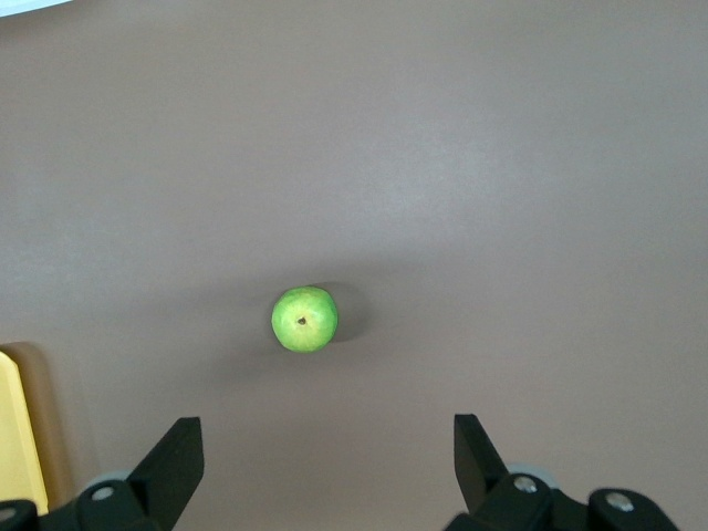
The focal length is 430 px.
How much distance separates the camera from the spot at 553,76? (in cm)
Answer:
51.2 centimeters
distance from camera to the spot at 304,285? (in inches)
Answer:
21.6 inches
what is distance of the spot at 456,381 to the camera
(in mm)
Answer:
554 millimeters
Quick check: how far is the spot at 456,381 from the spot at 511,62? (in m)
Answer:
0.401 meters
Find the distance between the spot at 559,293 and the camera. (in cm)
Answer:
53.8 centimeters
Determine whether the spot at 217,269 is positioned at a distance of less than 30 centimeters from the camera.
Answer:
no
